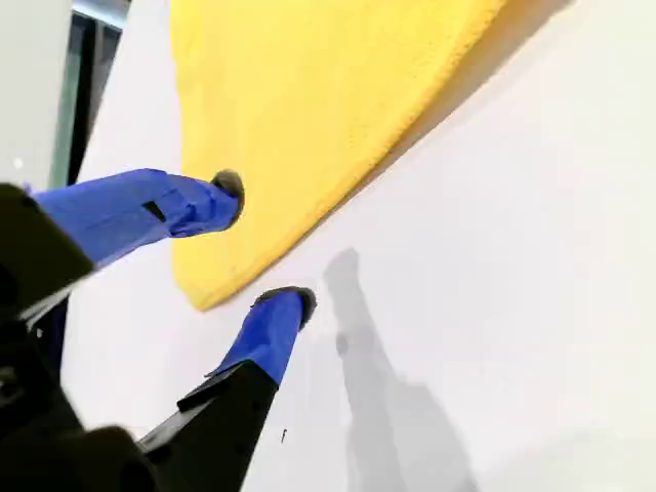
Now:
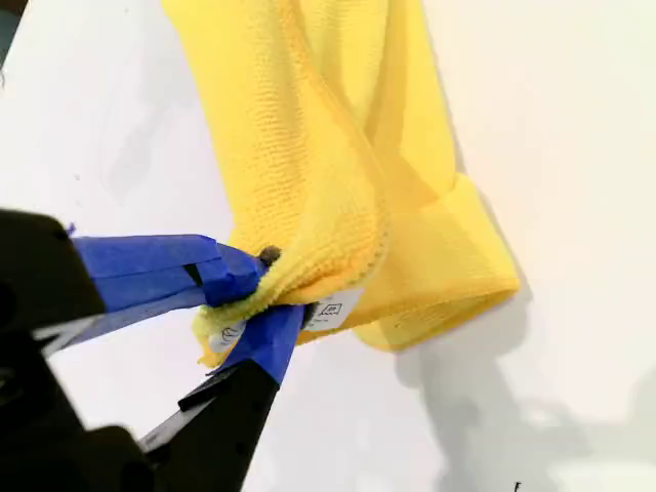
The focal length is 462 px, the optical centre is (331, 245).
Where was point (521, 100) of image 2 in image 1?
out of view
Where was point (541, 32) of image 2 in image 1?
out of view
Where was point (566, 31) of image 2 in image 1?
out of view
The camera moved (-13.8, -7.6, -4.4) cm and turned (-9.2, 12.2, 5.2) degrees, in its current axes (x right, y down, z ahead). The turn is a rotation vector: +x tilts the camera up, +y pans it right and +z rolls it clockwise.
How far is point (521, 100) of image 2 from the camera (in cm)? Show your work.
In image 1: out of view, so can't triangulate
Estimated depth ≈ 21.6 cm
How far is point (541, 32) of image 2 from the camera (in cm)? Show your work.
In image 1: out of view, so can't triangulate
Estimated depth ≈ 21.1 cm
